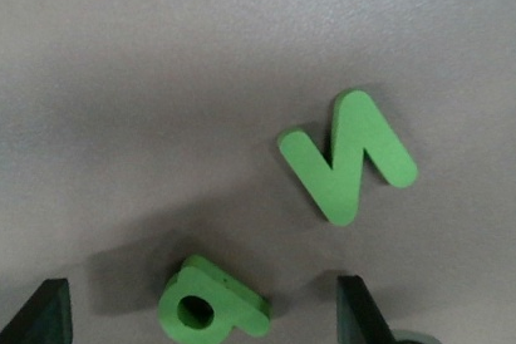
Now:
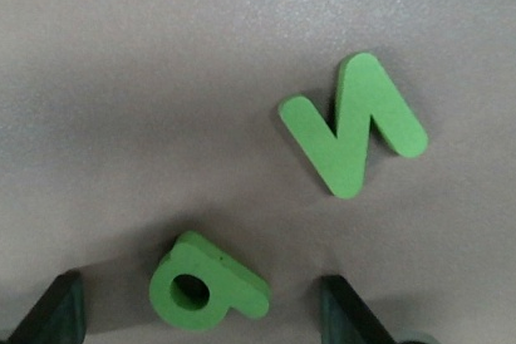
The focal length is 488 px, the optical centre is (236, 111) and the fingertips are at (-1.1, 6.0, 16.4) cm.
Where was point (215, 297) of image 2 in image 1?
[219, 317]
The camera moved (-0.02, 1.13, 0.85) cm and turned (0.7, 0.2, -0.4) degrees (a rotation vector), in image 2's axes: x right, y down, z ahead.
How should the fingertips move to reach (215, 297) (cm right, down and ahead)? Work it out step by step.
Match in image 1: (219, 317)
Lens distortion: small
Without the rotation = (219, 317) rotated by (-0.7, -0.2, 0.4) degrees = (216, 324)
Parallax in y = 324 - 297 = 27 px
Pixels from centre = 324 - 111 = 213 px
Depth = (focal length × move down - pixels from centre × move ahead) / parallax = (488 × 1.13 - 213 × 0.85) / 27 = (551.44 - 181.05) / 27 = 370.39 / 27 = 13.7 cm
Right of the camera = (x - centre x) × depth / focal length = (215 - 236) × 13.7 / 488 = -0.6 cm
Down from the camera = (y - centre y) × depth / focal length = (297 - 111) × 13.7 / 488 = 5.2 cm
Offset = (right, down, depth) - fingertips = (-0.6, 5.2, 13.7) - (-1.1, 6.0, 16.4) = (0.5, -0.8, -2.7) cm
Between the fingers? maybe
